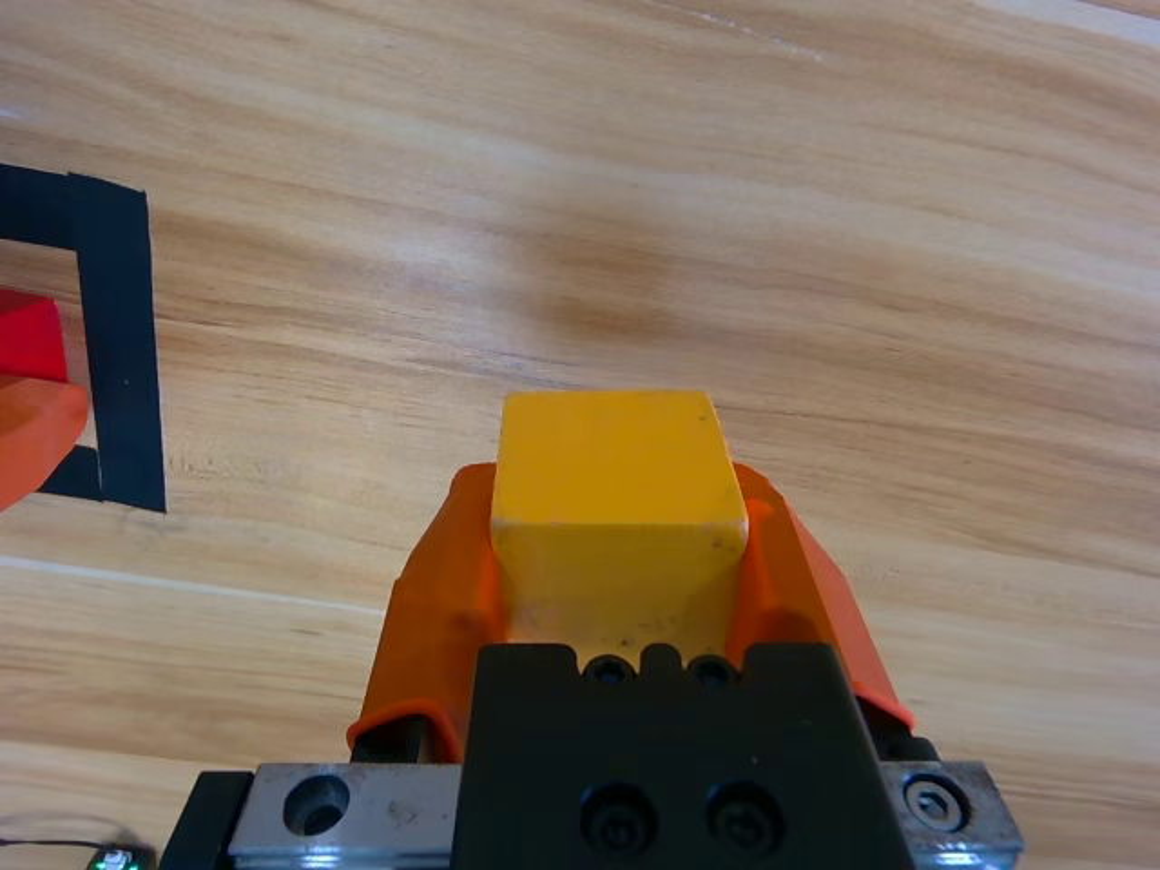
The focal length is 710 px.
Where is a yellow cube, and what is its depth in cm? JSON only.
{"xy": [618, 508], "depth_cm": 12.1}
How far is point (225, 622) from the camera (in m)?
0.25
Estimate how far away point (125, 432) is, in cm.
21.9
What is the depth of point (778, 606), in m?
0.11
